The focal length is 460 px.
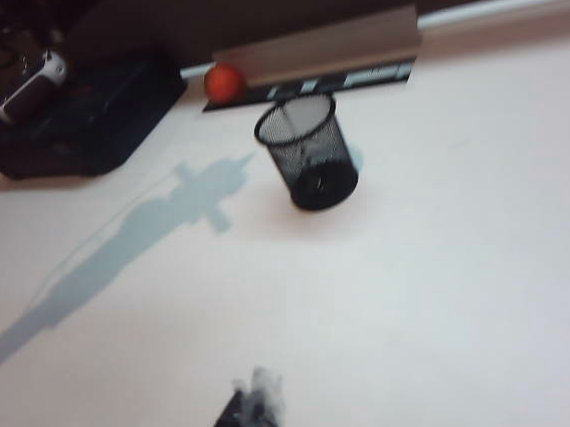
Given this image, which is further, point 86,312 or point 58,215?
point 58,215

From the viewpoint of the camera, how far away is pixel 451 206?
0.44m

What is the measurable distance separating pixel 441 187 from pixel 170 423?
1.106 feet

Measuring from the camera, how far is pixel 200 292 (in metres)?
0.49

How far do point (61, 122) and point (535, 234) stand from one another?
741 mm

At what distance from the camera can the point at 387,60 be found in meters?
0.68

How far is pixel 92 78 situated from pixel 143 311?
57.4cm

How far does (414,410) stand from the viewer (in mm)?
324

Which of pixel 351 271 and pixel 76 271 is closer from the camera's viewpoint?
pixel 351 271

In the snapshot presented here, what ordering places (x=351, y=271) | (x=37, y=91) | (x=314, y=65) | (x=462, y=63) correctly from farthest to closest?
(x=37, y=91) → (x=314, y=65) → (x=462, y=63) → (x=351, y=271)

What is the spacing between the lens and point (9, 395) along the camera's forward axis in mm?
502

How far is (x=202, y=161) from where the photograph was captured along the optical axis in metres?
0.69

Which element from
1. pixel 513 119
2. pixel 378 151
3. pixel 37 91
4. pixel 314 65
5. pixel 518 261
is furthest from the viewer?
pixel 37 91

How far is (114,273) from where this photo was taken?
584 millimetres

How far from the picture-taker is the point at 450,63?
603 mm

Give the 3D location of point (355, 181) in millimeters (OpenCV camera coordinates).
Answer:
(80, -36, 516)

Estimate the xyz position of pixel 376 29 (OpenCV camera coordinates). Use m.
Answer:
(0.135, -0.271, 0.677)

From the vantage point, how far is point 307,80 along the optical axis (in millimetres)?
738

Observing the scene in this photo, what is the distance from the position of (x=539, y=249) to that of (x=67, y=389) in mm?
467

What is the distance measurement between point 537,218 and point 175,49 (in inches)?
29.08

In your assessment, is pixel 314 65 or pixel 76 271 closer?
pixel 76 271

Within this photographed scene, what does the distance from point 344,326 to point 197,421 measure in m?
0.15

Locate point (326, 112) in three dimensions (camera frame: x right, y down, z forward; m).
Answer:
(0.044, -0.109, 0.492)
